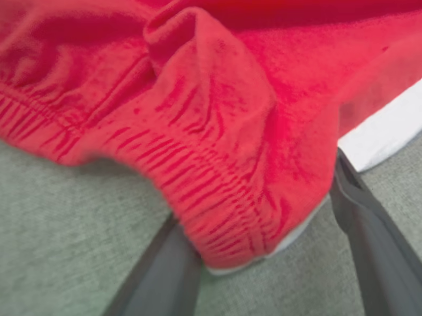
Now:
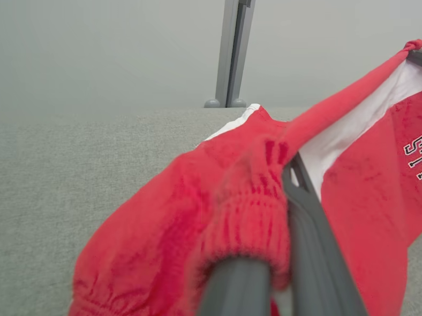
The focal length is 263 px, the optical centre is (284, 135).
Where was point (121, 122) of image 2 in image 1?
out of view
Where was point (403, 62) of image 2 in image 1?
out of view
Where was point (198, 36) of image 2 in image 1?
out of view
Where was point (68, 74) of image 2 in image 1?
out of view
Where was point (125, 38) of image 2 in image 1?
out of view
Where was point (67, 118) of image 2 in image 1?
out of view
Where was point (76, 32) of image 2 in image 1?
out of view
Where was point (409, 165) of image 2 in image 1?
out of view
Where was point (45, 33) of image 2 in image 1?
out of view
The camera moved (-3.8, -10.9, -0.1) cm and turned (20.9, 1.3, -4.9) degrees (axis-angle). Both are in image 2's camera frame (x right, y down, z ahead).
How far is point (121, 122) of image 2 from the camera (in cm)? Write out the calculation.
Match in image 1: out of view, so can't triangulate
Depth ≈ 30.7 cm
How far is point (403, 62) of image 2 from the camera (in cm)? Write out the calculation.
Match in image 1: out of view, so can't triangulate
Depth ≈ 25.7 cm
